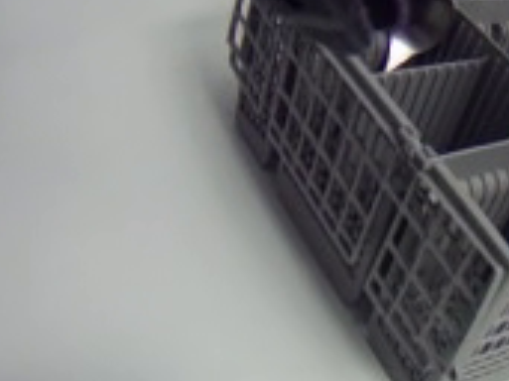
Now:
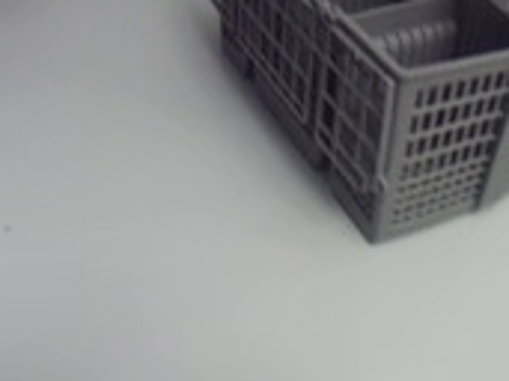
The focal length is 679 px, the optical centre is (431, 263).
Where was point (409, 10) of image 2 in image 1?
[500, 150]
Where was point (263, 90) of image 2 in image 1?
[288, 194]
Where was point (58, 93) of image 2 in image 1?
[36, 157]
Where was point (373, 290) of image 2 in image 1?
out of view
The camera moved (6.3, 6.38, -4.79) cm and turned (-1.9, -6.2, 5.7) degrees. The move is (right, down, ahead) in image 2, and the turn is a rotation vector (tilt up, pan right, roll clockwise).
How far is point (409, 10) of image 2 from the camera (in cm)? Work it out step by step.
In image 1: (500, 150)
Lens distortion: too large to triangulate
Estimated depth ≈ 31.1 cm
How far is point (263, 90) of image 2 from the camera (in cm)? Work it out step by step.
In image 1: (288, 194)
Lens distortion: too large to triangulate
Estimated depth ≈ 39.8 cm
